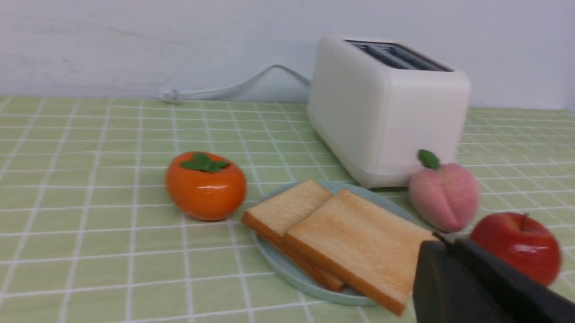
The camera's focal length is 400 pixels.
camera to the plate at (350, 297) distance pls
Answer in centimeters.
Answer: 34.7
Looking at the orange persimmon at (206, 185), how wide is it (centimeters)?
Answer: 8.7
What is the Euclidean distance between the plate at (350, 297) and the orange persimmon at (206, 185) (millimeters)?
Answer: 176
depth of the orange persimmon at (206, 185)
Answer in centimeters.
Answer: 40.9
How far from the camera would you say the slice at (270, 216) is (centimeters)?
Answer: 40.2
